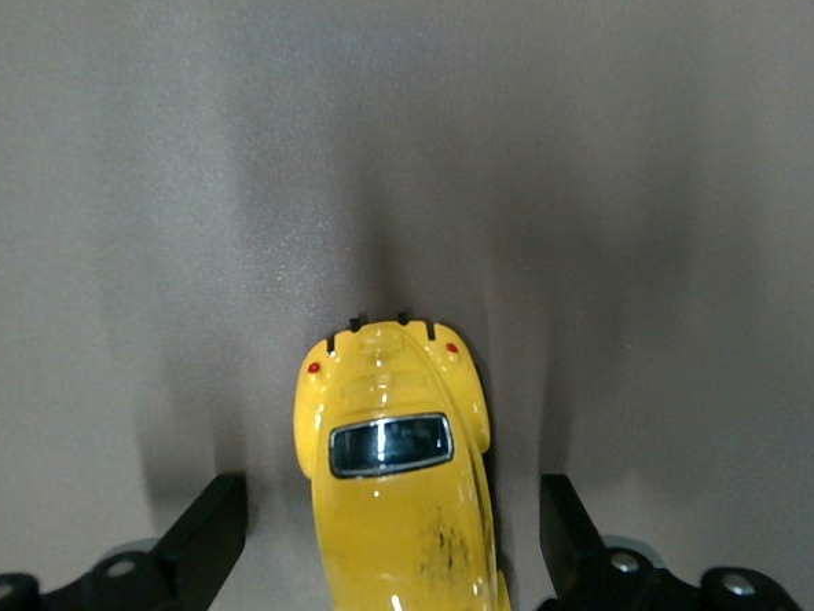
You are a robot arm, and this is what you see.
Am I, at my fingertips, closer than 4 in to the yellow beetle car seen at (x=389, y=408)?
yes
